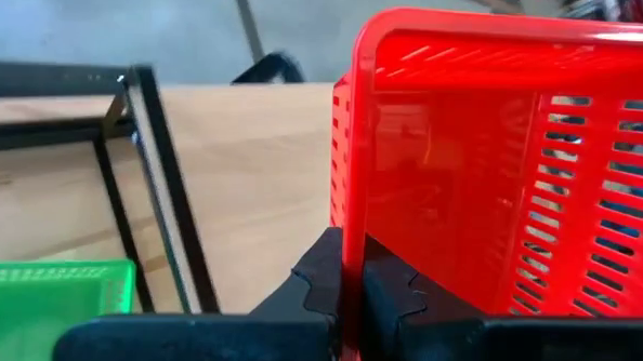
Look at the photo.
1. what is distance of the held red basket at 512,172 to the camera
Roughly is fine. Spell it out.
nineteen centimetres
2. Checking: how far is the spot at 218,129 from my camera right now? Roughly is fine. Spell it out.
twenty-seven centimetres
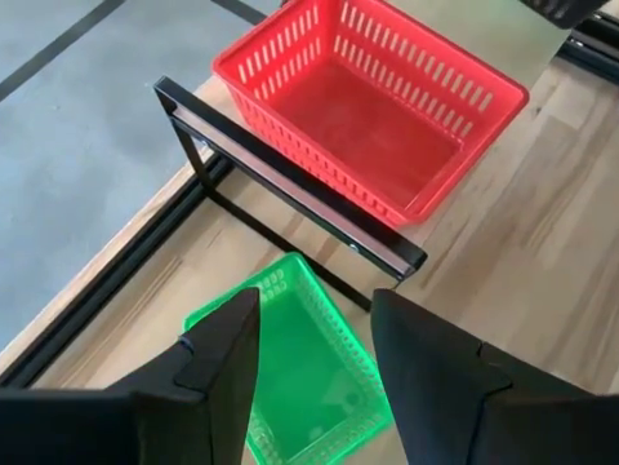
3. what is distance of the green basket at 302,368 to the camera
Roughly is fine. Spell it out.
thirty-seven centimetres
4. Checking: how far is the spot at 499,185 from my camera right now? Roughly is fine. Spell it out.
forty-five centimetres
